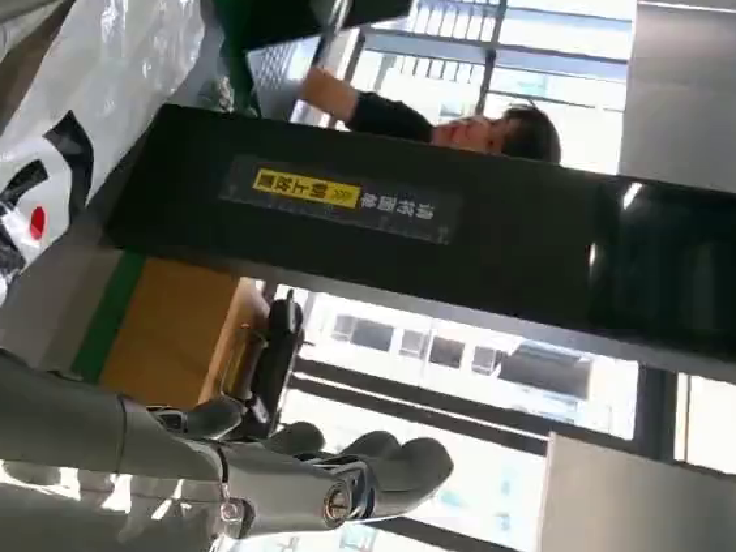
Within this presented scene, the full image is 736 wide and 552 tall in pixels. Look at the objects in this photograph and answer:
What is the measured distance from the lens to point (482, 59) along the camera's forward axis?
4218 mm

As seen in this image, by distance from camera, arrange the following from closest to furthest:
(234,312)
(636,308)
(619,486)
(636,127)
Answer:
(636,308) < (234,312) < (619,486) < (636,127)

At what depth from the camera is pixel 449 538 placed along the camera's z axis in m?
2.888

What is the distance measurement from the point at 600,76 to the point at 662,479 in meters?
2.709

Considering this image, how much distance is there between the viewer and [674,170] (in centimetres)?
341.2

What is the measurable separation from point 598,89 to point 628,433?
7.812 ft

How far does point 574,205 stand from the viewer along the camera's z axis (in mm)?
483

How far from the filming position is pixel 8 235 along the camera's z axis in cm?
28.4

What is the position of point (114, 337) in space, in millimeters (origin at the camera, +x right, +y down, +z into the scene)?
(-280, 68, 594)

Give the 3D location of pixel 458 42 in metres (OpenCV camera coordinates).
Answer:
(0.643, -1.695, 4.231)

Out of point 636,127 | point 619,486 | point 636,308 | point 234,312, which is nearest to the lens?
point 636,308

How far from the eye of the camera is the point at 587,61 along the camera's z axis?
13.476ft

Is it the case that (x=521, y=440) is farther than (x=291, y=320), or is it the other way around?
(x=521, y=440)

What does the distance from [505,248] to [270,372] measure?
1.029ft

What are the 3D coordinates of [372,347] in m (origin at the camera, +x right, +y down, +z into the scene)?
(0.018, 0.423, 3.335)

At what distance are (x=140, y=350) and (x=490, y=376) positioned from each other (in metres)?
2.833

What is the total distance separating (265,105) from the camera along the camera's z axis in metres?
0.890

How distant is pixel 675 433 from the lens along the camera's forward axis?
2877 mm

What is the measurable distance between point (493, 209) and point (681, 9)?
4.194 metres

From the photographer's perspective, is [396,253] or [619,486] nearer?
[396,253]

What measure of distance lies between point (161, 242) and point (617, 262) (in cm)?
37.6

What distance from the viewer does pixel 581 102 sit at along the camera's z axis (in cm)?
409.4

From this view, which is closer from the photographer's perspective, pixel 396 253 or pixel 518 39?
pixel 396 253
